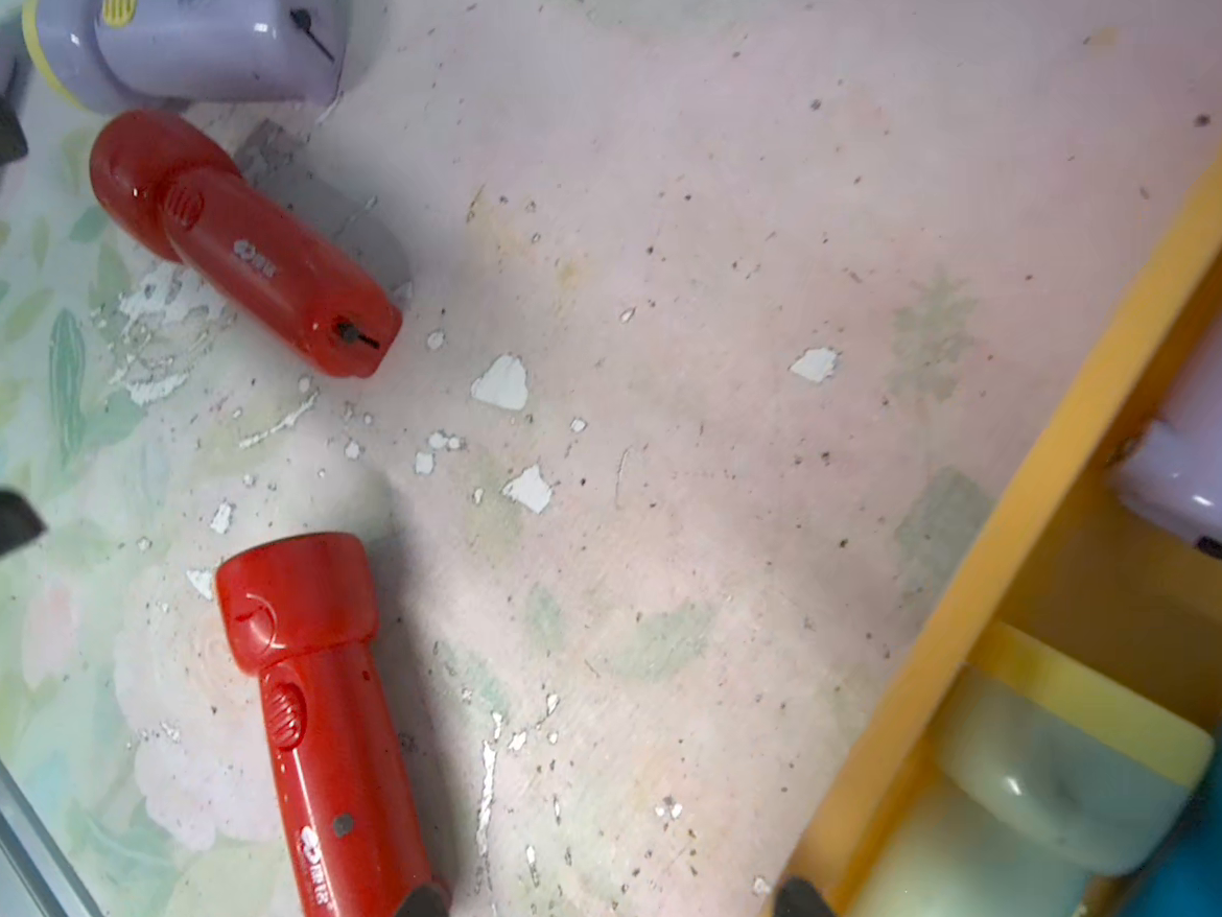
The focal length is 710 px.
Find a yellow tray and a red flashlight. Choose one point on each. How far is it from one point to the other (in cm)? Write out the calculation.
Yellow tray: pixel (1183, 624), depth ≈ 16.5 cm
Red flashlight: pixel (174, 192), depth ≈ 24.2 cm
Difference across the image ≈ 30.9 cm
Depth difference = 24.2 − 16.5 = 7.7 cm
Distance = √(difference across the image² + depth difference²) = √(30.9² + 7.7²) = 31.8 cm
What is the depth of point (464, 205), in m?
0.253
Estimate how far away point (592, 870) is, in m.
0.211
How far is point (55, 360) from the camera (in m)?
0.317
